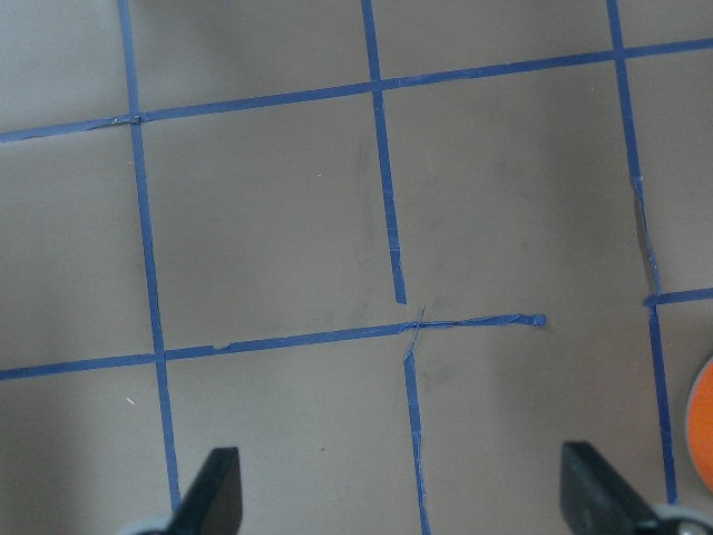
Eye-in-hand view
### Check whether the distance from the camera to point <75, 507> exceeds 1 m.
No

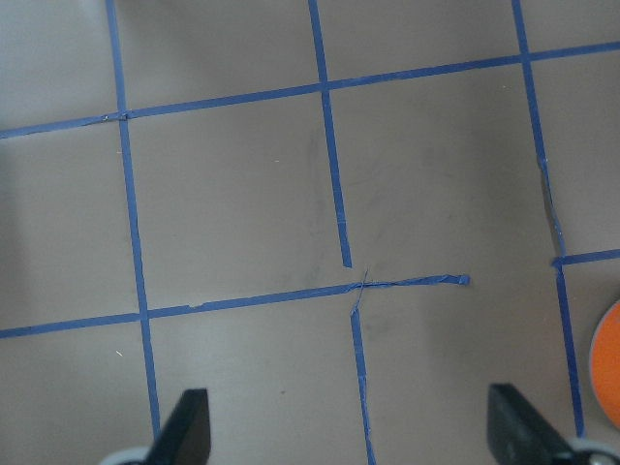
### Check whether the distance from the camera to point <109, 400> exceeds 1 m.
No

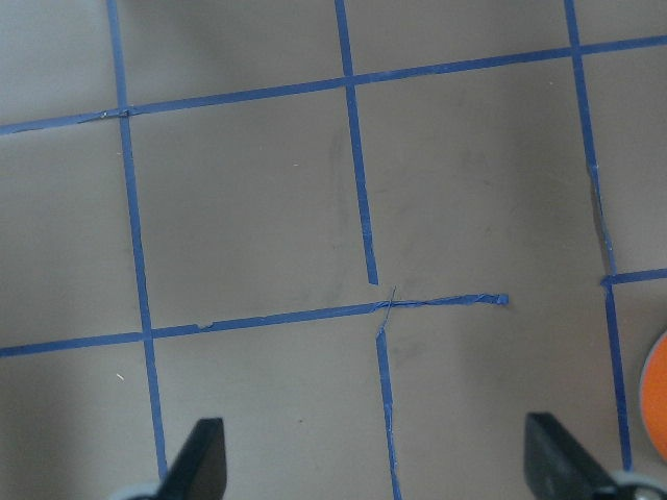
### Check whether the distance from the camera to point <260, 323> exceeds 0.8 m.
No

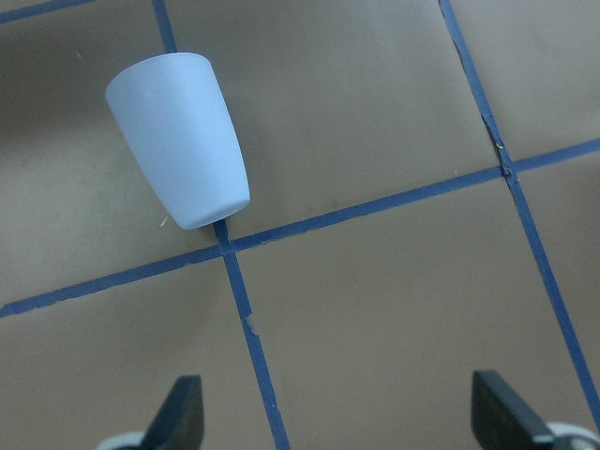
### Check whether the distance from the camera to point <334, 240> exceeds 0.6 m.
No

